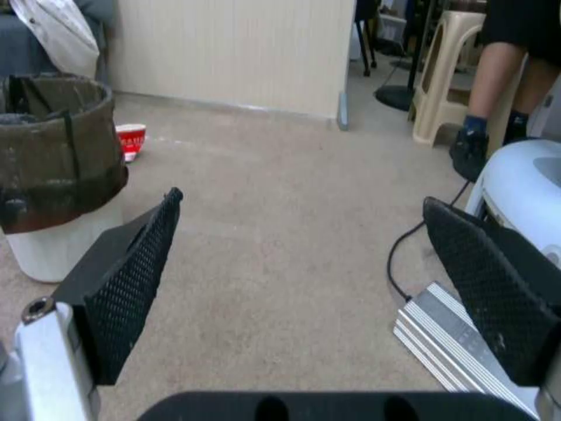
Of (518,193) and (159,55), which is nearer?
(518,193)

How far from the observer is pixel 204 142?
1.103m

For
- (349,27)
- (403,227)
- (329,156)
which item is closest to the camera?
(403,227)

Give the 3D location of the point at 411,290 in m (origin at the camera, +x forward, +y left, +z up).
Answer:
(0.589, -0.266, -0.125)

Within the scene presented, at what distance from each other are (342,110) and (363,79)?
990 millimetres

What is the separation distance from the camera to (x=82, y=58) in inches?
44.12

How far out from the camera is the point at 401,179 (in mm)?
987

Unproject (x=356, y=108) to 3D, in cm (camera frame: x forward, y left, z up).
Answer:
(160.4, -41.9, 42.6)

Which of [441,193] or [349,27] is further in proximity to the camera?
[349,27]

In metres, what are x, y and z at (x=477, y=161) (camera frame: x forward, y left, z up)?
(1.037, -0.712, 0.133)

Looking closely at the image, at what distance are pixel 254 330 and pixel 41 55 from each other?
1121 mm

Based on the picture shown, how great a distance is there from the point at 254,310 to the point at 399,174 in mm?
709

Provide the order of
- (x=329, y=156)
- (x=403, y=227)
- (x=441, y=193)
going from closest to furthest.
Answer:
1. (x=403, y=227)
2. (x=441, y=193)
3. (x=329, y=156)

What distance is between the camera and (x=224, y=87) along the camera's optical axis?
4.652 ft

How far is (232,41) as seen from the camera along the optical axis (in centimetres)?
133.8

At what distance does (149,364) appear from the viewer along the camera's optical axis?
43.8 cm

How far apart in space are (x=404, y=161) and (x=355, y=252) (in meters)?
0.564

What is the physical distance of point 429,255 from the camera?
68.0cm

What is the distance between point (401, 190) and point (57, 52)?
1.281m

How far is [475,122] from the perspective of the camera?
1.064 metres

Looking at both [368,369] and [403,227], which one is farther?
[403,227]

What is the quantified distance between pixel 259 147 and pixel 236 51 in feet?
1.550

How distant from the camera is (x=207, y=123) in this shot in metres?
1.254
